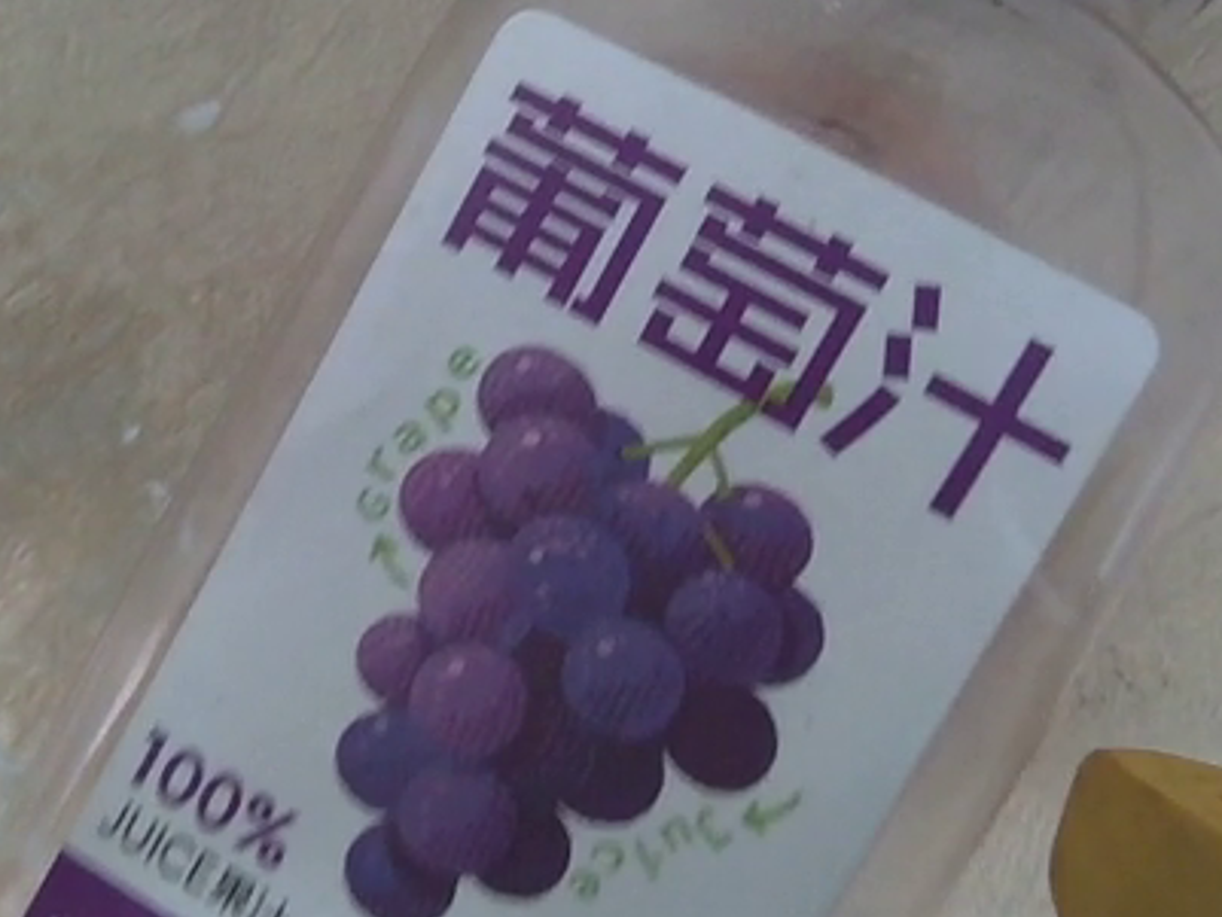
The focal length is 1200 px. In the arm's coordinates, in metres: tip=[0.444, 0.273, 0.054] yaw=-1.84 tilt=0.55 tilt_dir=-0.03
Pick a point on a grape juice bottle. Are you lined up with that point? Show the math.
Grape juice bottle: pixel (705, 504)
Spot straight below the gripper: (461, 806)
Error right in the image ≈ 0.019 m
Error up in the image ≈ 0.024 m
Image right, in the arm's axes = (cos(yaw), sin(yaw)) = (cos(-1.84), sin(-1.84)) = (-0.266, -0.964)
Image up, in the arm's axes = (-sin(yaw), cos(yaw)) = (0.964, -0.266)
Move = error right * image right + error up * image up = 0.019 * (-0.266, -0.964) + 0.024 * (0.964, -0.266) = (0.018, -0.025) m
Target = tip + move = (0.444, 0.273) + (0.018, -0.025) = (0.462, 0.248) m
Distance to move = sqrt(0.018^2 + (-0.025)^2) = 0.031 m
Lined up (within 0.02 m)? 0.031 >= 0.02, so no
